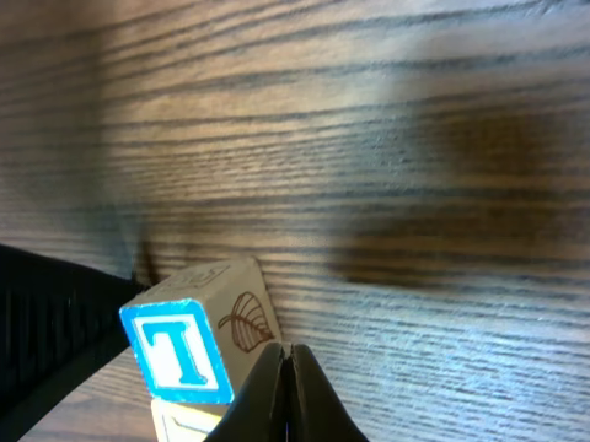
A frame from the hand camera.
### Relative move from jaws to the block @ (x=199, y=323) (centimetres)?
left 2; up 1; forward 1

